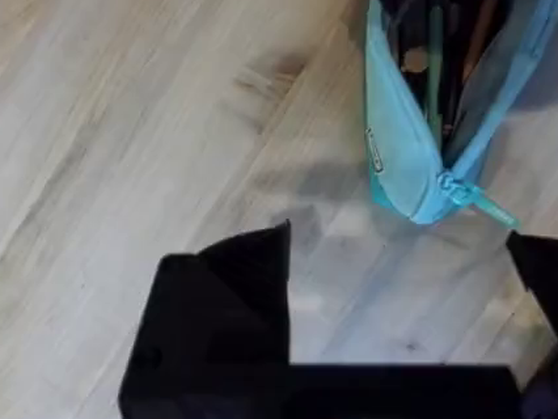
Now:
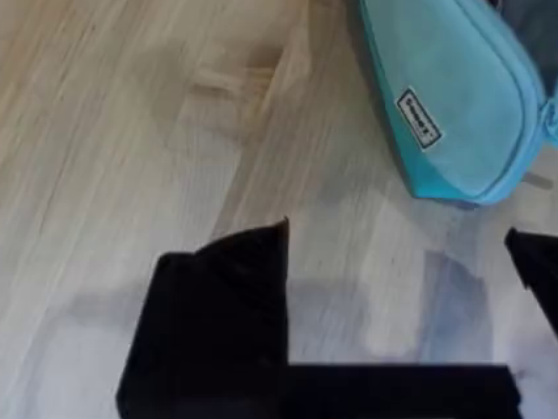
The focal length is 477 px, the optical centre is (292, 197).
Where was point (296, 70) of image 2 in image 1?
[313, 80]
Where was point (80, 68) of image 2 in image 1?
[161, 52]
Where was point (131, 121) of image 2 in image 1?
[187, 98]
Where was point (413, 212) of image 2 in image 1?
[370, 212]
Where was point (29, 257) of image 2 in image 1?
[110, 177]
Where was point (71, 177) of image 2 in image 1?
[143, 130]
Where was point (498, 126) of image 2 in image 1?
[415, 177]
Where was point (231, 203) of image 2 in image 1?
[240, 172]
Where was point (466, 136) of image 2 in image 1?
[399, 175]
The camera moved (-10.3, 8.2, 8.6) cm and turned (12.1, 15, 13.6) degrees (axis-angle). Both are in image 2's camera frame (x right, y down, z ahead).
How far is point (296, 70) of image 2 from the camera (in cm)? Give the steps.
Match in image 1: (313, 80)
Lens distortion: small
Corrected for the turn = (313, 80) rotated by (-12.1, -15, -13.6) degrees = (172, 194)
Parallax in x = 172 − 296 = -124 px
Pixels from centre = 172 − 292 = -120 px
Depth = (focal length × move right − pixels from centre × move ahead) / parallax = (477 × (-10.3) − (-120) × 8.6) / (-124) = (-4913.1 − (-1032)) / (-124) = -3881.1 / (-124) = 31.3 cm
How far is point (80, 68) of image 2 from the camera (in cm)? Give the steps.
Match in image 1: (161, 52)
Lens distortion: small
Corrected for the turn = (161, 52) rotated by (-12.1, -15, -13.6) degrees = (-1, 199)
Parallax in y = 199 − 68 = 131 px
Pixels from centre = 199 − 197 = 2 px
Depth = (focal length × move down − pixels from centre × move ahead) / parallax = (477 × 8.2 − 2 × 8.6) / 131 = (3911.4 − 17.2) / 131 = 3894.2 / 131 = 29.7 cm
